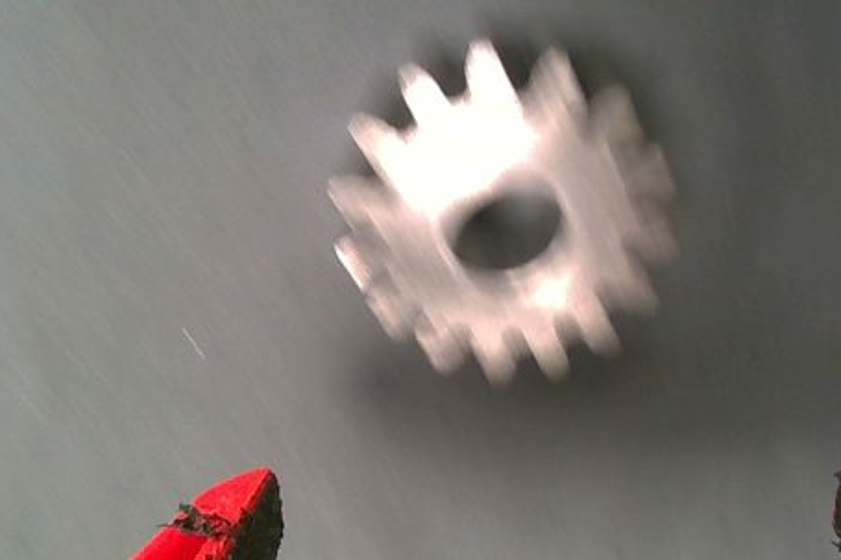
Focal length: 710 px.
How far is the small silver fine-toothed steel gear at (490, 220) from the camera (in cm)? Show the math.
True size ≈ 4.9 cm
Edges: (365, 294), (642, 131)
Size in the image = √((642 − 365)² + (294 − 131)²) = 321 px
Distance = focal length × true size ÷ size in the image = 710 × 4.9 ÷ 321 = 10.8 cm
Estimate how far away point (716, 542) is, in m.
0.14
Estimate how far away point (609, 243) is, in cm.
11.0
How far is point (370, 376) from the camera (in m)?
0.12
